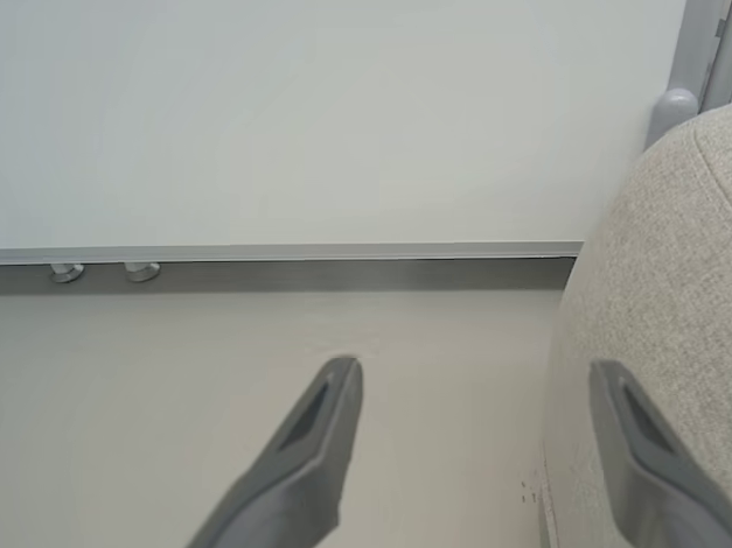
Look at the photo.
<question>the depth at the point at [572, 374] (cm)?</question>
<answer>around 25.7 cm</answer>
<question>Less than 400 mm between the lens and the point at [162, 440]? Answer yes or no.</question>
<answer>no</answer>
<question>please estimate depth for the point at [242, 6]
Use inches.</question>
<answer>around 19.2 in</answer>
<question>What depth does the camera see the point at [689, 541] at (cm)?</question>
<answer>around 6.3 cm</answer>
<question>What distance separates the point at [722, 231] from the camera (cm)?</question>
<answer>around 17.8 cm</answer>
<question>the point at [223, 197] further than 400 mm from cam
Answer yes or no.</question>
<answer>yes</answer>
